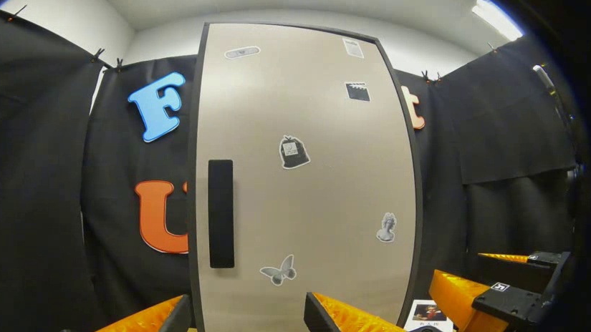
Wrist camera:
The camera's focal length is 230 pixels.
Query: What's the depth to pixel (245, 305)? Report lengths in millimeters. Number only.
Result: 253
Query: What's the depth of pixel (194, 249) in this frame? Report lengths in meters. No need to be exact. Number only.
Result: 0.26
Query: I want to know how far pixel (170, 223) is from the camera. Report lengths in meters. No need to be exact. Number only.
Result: 0.66
